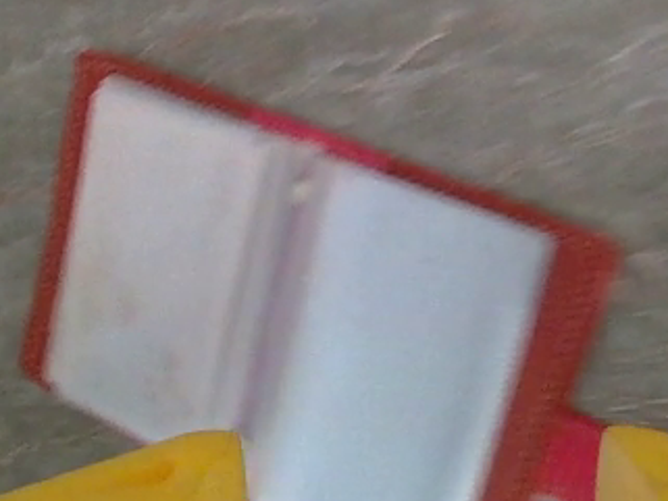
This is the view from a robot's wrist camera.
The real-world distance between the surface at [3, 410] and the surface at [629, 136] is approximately 22.1 centimeters.
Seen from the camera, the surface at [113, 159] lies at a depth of 23.3 centimeters.
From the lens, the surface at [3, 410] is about 28.5 centimeters away.
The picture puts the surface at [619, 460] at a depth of 8.4 centimeters.
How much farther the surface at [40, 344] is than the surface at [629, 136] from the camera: 9.5 centimeters.
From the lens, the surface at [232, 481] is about 9.2 centimeters away.
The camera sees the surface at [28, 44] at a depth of 25.4 centimeters.
